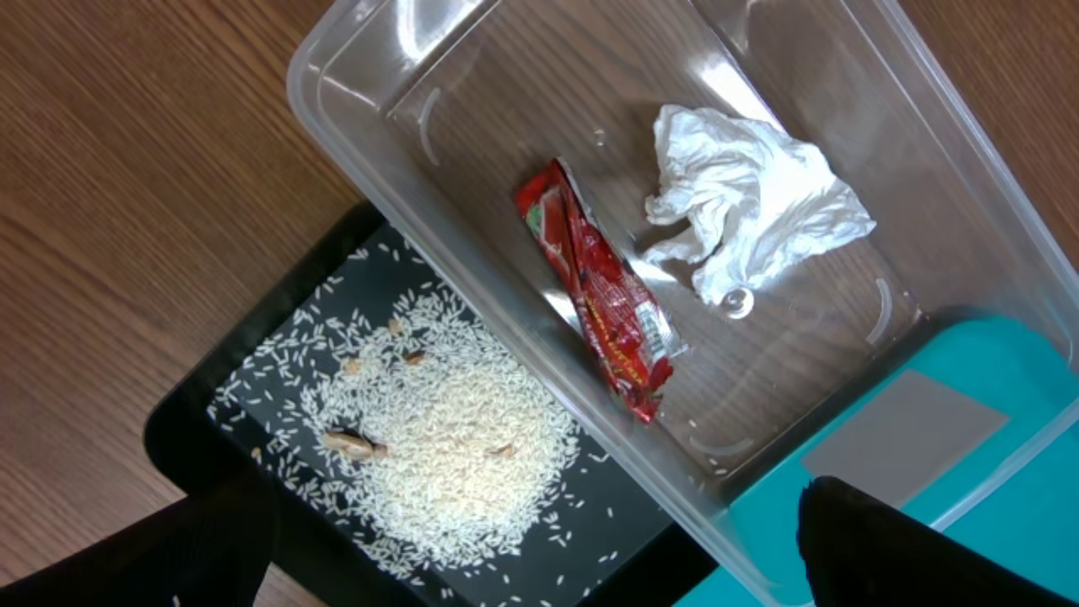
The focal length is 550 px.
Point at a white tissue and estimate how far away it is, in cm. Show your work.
Pixel: (759, 194)
Edges: (752, 288), (769, 126)
Span in pixels = sqrt((769 - 752)^2 + (288 - 126)^2) = 163 px
True span: about 8.0 cm
Depth = focal length * true span / span in pixels = 550 * 8.0 / 163 = 27.0 cm
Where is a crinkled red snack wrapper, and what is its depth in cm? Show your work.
Pixel: (631, 338)
Edges: (533, 180), (660, 387)
Span in pixels = sqrt((660 - 533)^2 + (387 - 180)^2) = 243 px
True span: about 13.1 cm
Depth = focal length * true span / span in pixels = 550 * 13.1 / 243 = 29.7 cm
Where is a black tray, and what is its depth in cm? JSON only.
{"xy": [196, 452], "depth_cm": 29.4}
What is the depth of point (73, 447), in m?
0.31
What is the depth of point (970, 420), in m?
0.26
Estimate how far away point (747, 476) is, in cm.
33.3
